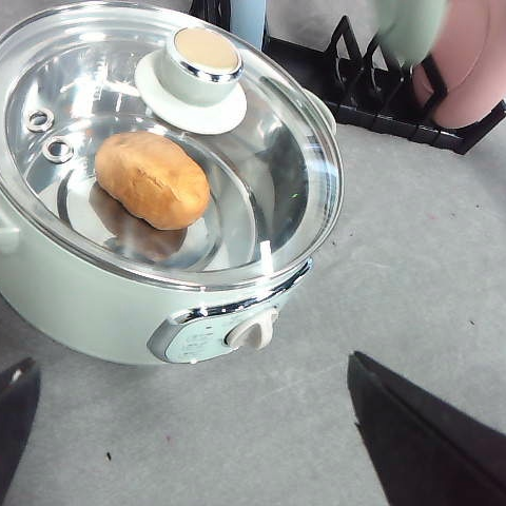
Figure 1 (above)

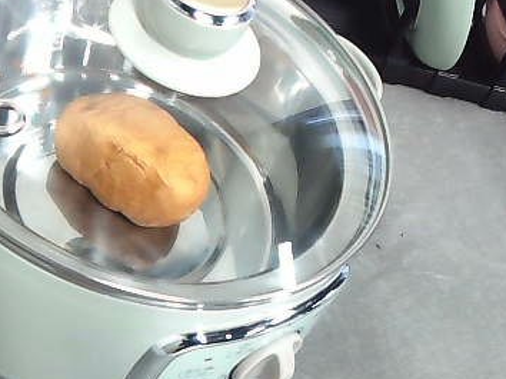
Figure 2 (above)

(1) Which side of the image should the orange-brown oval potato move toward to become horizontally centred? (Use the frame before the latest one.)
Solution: right
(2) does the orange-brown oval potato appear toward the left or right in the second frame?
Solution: left
